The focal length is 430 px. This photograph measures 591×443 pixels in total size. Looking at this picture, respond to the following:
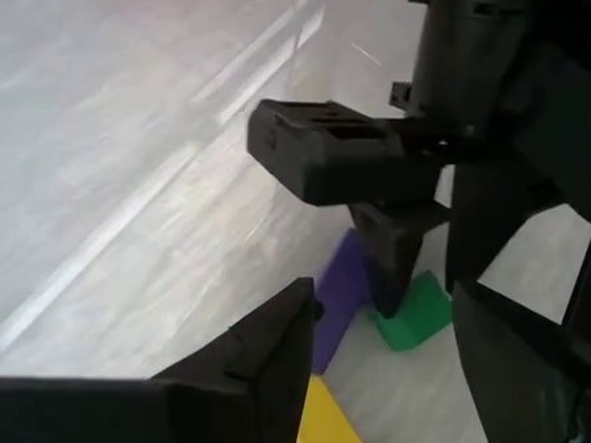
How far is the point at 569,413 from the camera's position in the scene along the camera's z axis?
0.06 metres

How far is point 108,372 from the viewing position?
206mm

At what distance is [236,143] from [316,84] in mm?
75

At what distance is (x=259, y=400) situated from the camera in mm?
64

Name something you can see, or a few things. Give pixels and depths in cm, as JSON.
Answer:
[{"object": "purple block", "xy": [336, 313], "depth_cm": 22.3}, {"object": "green cube", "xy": [415, 313], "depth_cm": 21.7}]

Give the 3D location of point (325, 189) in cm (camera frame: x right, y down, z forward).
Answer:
(1.0, -1.0, 13.7)

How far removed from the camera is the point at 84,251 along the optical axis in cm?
22.3

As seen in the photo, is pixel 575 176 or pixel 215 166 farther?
pixel 215 166

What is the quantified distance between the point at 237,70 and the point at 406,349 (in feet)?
0.66

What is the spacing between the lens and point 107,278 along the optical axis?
0.22 meters

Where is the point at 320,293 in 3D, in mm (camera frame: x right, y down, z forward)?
(14, 38, 225)

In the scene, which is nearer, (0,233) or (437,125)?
(437,125)

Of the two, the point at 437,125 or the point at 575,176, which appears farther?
the point at 437,125

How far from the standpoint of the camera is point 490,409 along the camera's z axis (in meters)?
0.08

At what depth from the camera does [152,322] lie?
217 mm

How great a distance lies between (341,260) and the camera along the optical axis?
0.23 m

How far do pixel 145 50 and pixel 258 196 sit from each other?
0.12 metres
